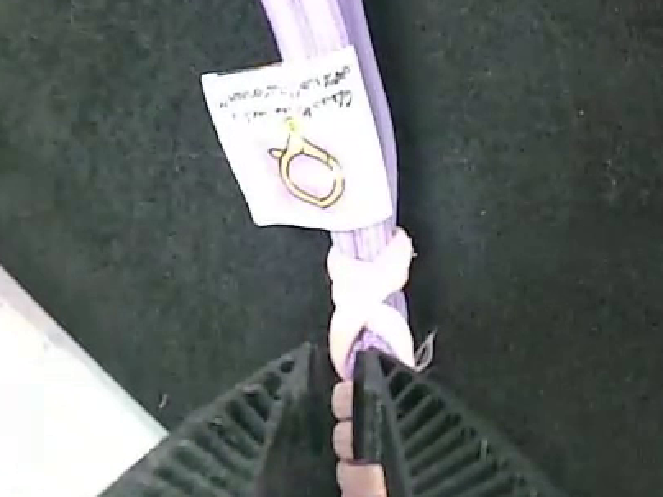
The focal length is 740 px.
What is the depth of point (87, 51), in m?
0.14
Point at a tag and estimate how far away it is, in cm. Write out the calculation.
Pixel: (296, 130)
Edges: (280, 64), (315, 227)
Span in the image = √((315 - 280)² + (227 - 64)²) = 167 px
Physical span ≈ 2.8 cm
Distance from the camera = focal length · physical span / span in the image = 740 · 2.8 / 167 = 12.4 cm
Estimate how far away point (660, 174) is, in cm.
14.7
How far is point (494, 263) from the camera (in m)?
0.14
